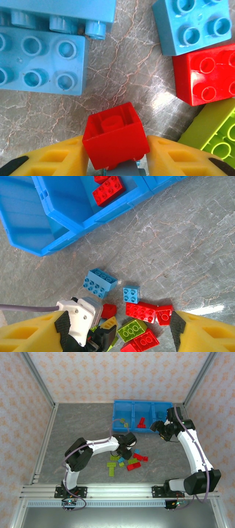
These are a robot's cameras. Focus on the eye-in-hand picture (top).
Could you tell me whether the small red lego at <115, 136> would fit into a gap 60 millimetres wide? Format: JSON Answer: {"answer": true}
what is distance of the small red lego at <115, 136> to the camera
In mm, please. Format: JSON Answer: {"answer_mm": 72}
